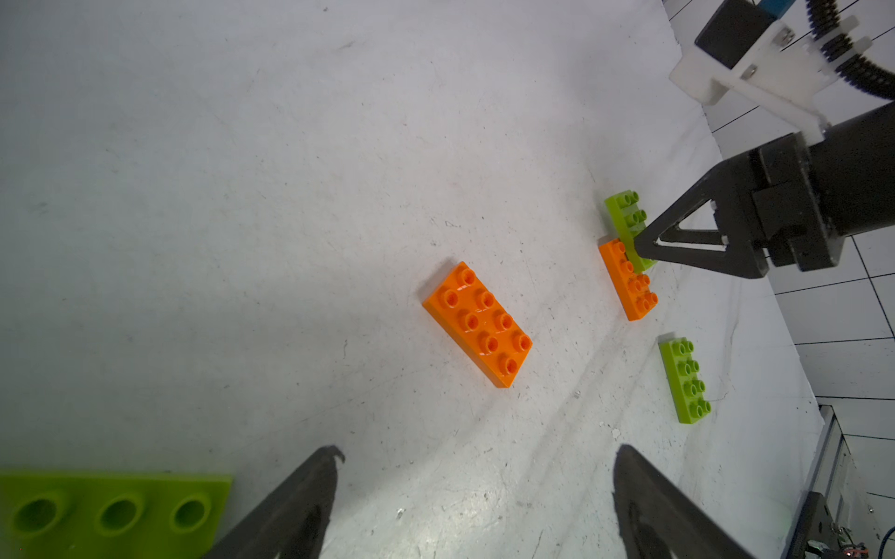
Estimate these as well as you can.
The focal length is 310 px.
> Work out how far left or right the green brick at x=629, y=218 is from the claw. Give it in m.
Something like 0.142 m to the right.
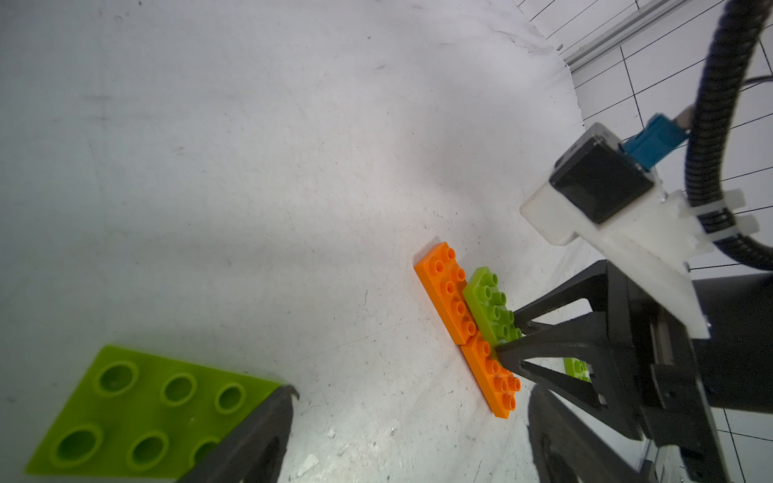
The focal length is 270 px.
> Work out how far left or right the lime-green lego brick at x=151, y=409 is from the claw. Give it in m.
Something like 0.077 m to the left.
